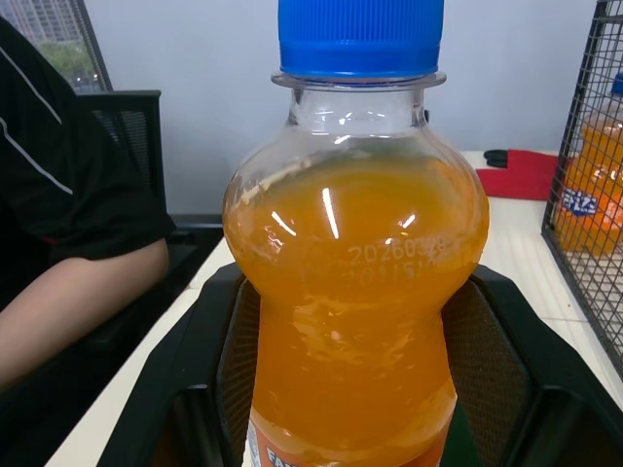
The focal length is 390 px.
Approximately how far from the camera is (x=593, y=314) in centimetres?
29.3

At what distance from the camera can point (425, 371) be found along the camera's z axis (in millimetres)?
87

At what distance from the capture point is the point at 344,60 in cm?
6.2

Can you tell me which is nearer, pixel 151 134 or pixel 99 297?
pixel 99 297

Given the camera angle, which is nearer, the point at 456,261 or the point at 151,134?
the point at 456,261

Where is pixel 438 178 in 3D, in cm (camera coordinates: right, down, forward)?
(2.4, -1.1, 7.3)

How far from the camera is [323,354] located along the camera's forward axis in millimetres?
80

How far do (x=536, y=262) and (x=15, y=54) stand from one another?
56.3cm

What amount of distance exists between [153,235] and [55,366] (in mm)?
177

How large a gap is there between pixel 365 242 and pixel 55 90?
1.602 feet

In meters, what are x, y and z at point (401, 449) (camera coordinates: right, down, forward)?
(0.022, 0.052, 0.092)

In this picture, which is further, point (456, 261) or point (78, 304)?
point (78, 304)

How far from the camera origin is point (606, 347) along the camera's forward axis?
0.27 m

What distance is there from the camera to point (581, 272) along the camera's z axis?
340 millimetres

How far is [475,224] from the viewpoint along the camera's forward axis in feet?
0.24

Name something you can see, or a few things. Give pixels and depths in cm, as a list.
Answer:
- bottle [354, 283]: 7.0 cm

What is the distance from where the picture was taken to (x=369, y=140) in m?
0.07

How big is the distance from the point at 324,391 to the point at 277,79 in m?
0.07
